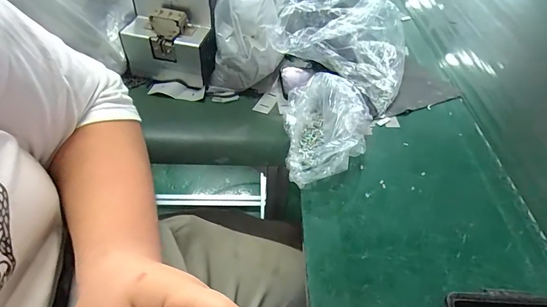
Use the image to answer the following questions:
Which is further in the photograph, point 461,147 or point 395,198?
point 461,147

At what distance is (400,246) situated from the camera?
1.268 feet

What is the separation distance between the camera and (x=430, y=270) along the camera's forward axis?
37.2 centimetres

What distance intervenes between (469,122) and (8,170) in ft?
1.94

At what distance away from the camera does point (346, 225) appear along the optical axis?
0.40m

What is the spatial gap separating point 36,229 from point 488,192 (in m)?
0.50

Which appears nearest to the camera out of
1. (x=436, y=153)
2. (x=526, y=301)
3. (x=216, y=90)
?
(x=526, y=301)

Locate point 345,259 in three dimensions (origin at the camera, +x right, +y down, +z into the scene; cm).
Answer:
(7.9, 11.5, 37.4)

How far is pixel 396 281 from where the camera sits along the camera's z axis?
36.1cm

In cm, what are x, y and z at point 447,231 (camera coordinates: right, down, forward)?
(20.3, 9.1, 40.1)

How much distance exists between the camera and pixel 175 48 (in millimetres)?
504

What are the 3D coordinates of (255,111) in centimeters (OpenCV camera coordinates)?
(-2.7, -6.3, 51.7)

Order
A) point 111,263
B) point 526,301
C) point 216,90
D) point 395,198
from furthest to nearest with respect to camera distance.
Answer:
1. point 216,90
2. point 395,198
3. point 526,301
4. point 111,263

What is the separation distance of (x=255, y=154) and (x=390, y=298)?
246mm

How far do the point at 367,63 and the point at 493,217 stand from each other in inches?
12.29

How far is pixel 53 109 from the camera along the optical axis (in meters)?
0.29

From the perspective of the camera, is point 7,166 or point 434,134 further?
point 434,134

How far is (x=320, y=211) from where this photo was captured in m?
0.41

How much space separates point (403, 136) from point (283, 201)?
0.22 meters

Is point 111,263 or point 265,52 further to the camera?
point 265,52

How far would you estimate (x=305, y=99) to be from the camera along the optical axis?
498 mm

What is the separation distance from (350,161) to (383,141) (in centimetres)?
7.7

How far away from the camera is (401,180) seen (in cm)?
45.2
